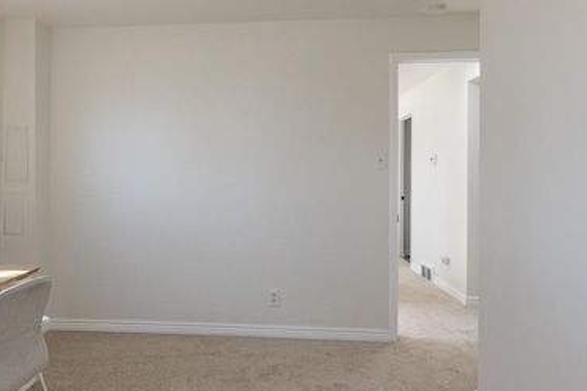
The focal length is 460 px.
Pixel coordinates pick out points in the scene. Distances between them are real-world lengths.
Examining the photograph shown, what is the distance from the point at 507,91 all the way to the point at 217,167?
210cm

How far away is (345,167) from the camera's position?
3613 millimetres

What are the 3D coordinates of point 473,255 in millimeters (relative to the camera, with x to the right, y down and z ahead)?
(1721, 578, 4726)

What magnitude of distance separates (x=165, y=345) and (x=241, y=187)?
4.37 ft

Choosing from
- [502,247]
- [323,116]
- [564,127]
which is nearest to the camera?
[564,127]

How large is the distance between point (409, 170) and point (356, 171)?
155 inches

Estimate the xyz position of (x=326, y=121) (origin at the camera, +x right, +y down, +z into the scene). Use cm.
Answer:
(24, -58, 360)

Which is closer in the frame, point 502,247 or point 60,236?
point 502,247

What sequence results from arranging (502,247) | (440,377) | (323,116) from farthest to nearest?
(323,116) → (440,377) → (502,247)

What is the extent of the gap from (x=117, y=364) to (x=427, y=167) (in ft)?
14.5

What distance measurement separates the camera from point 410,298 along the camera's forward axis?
5.01 m

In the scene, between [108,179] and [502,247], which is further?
[108,179]

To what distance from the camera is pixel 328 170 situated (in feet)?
11.9

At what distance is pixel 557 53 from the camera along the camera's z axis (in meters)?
1.92

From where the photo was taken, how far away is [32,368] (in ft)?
5.67

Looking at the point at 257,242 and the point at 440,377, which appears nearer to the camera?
the point at 440,377

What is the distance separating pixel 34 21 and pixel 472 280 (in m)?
4.56

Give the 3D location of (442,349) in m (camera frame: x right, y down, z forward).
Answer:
(1.07, 1.12, 3.55)

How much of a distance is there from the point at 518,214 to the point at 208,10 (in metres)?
2.40

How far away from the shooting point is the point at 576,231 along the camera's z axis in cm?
182

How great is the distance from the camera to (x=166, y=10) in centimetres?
320

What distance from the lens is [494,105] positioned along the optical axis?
7.88ft

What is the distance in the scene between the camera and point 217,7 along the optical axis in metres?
3.18
